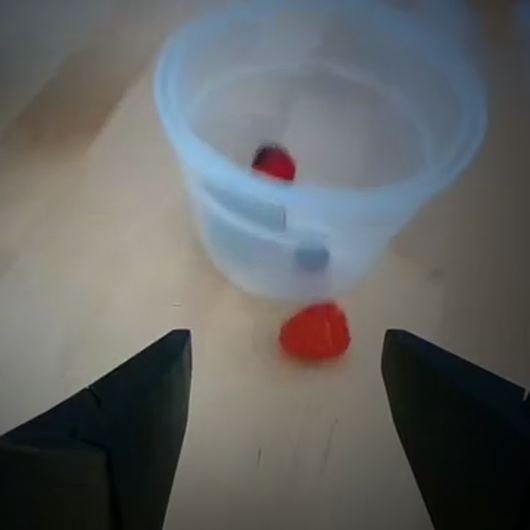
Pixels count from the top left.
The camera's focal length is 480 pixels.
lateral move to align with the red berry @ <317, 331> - right: 2.3 cm
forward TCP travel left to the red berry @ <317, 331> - 7.2 cm
